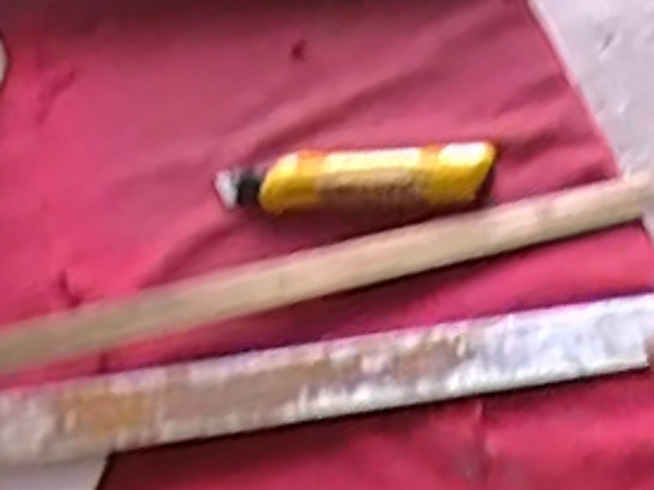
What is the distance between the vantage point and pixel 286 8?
0.887m

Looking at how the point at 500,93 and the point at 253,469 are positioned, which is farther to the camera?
the point at 500,93

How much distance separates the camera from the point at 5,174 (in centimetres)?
84.6

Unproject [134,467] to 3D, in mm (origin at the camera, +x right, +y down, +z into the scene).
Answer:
(-89, 105, 684)

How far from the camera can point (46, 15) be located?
929mm

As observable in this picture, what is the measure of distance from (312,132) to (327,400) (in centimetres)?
19.1

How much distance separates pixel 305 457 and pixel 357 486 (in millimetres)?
31

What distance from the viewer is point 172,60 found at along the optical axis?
0.871 m

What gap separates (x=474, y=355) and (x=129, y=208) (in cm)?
23.0

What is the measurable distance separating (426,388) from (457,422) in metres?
0.025

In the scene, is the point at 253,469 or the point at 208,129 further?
the point at 208,129

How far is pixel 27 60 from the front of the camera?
90.7 centimetres

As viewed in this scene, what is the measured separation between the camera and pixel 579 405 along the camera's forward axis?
25.96 inches

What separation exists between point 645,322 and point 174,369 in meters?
0.238

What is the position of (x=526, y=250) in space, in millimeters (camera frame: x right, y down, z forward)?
(106, 4, 720)

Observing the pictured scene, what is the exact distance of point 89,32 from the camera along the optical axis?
35.96 inches

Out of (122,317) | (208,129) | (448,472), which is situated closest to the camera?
(448,472)

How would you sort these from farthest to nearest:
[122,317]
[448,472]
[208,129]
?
[208,129] > [122,317] > [448,472]

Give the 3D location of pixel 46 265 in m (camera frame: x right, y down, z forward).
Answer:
(-0.151, 0.010, 0.791)

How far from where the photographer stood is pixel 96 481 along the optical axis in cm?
68.3

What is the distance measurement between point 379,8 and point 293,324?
0.253m

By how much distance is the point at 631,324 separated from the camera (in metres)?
0.676
